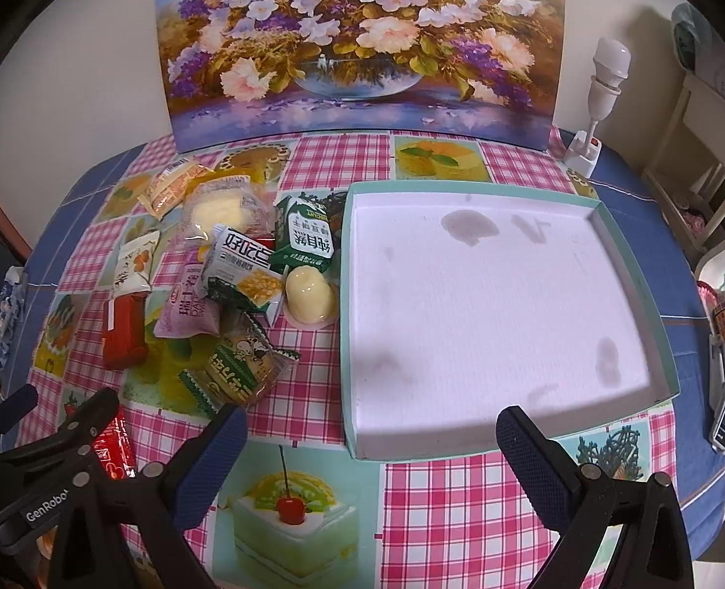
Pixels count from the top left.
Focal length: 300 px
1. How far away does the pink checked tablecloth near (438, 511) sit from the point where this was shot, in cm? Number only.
14.9
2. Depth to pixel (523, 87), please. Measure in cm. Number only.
29.4
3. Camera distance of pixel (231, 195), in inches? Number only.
9.0
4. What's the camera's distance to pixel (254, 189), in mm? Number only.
243
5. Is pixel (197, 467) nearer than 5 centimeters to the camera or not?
No
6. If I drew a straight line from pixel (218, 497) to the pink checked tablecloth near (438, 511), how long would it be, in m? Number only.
0.151
